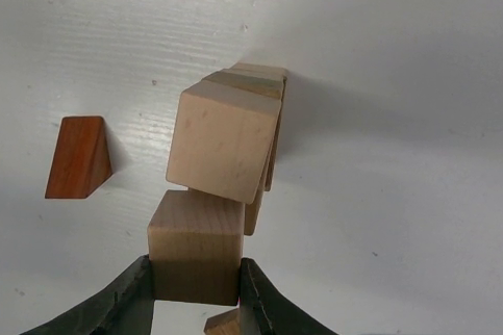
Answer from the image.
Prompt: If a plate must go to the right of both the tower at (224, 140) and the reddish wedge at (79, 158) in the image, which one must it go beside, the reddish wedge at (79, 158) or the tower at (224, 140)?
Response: the tower

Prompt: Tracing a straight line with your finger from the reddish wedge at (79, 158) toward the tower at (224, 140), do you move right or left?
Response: right

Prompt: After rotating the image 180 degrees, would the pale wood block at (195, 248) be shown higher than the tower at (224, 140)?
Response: yes

